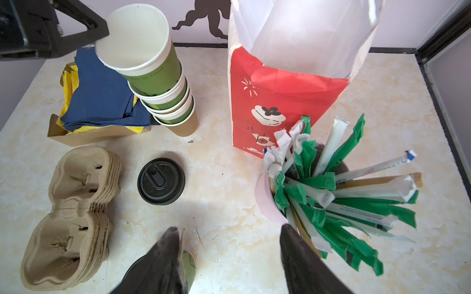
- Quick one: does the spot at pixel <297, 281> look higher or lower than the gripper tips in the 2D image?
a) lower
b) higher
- a
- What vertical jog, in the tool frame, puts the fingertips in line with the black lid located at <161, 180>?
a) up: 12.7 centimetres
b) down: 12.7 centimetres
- b
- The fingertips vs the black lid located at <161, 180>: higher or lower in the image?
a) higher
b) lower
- b
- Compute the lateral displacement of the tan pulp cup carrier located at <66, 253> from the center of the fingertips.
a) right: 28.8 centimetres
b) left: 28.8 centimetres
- b
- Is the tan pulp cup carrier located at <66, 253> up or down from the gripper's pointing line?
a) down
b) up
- a
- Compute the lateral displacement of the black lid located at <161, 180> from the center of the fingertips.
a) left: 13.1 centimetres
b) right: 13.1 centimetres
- a
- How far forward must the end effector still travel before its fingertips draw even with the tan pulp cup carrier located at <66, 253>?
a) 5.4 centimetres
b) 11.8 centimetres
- b
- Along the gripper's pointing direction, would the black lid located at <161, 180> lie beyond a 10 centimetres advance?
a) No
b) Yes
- b
